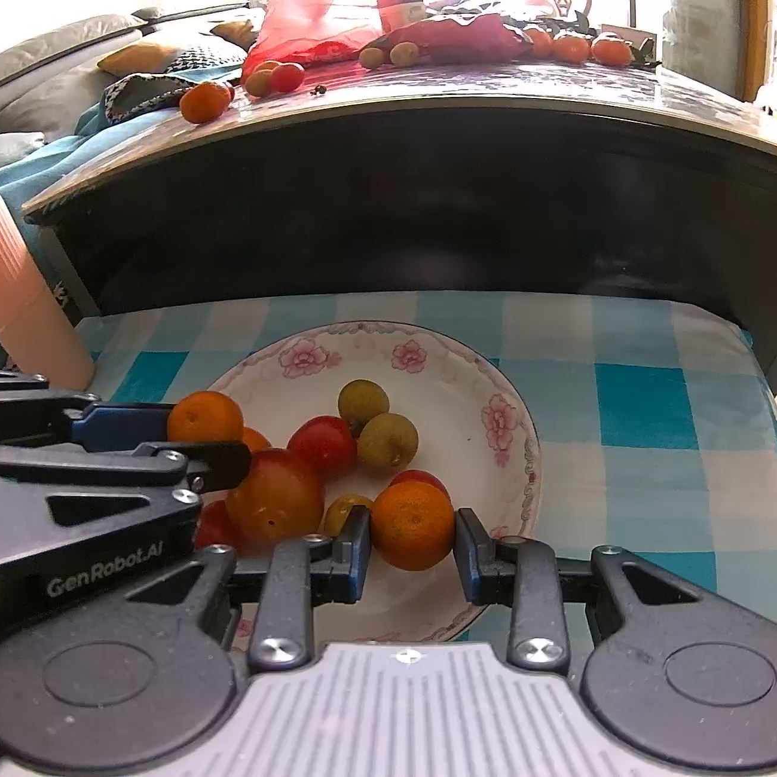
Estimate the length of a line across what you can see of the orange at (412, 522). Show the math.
Actual span ≈ 2.9 cm
Edges: (412, 480), (412, 570)
Span in the image = 570 - 480 = 90 px
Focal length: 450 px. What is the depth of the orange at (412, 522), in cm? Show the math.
Distance = focal length * actual span / span in the image = 450 * 2.9 / 90 = 14.5 cm
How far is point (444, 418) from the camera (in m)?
0.222
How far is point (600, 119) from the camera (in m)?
0.166
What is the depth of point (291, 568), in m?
0.084
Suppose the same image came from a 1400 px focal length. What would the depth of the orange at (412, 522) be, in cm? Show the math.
Distance = focal length * actual span / span in the image = 1400 * 2.9 / 90 = 45.1 cm
